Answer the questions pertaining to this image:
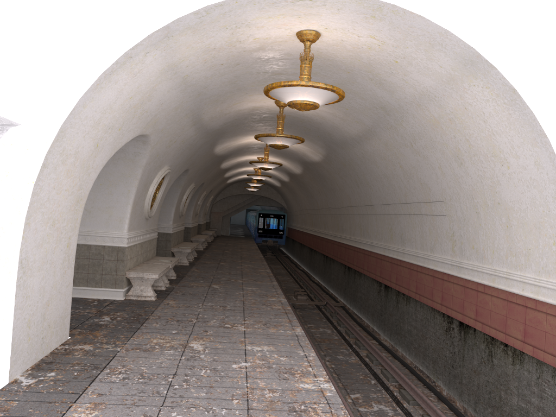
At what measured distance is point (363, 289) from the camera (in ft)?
44.9

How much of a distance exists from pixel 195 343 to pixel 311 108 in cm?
336

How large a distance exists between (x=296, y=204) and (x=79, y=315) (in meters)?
21.0

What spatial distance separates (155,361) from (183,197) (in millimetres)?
10784

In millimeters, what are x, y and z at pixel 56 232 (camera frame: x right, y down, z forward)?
(-2473, 270, 5383)

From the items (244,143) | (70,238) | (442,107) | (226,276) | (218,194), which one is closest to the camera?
(70,238)

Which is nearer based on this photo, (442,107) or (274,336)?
(442,107)

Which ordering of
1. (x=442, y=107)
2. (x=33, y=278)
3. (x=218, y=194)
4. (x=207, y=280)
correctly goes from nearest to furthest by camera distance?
1. (x=33, y=278)
2. (x=442, y=107)
3. (x=207, y=280)
4. (x=218, y=194)

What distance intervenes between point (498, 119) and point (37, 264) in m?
5.30

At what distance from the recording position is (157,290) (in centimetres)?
1005

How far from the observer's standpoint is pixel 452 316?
7.82 m

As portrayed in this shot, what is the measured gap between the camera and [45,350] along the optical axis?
17.6 feet

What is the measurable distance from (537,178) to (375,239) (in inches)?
281

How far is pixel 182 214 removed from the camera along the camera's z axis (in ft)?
53.5

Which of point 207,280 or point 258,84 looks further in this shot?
point 207,280

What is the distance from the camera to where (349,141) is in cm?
1083

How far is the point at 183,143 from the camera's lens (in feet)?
33.3

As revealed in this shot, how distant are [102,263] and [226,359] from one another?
4147 mm

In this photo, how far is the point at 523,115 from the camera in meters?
5.12

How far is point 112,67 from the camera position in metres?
4.67

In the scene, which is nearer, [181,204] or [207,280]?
[207,280]

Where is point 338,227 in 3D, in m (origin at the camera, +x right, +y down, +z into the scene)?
(2.14, 0.66, 17.06)

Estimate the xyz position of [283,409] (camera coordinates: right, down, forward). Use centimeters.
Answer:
(5, 181, 436)
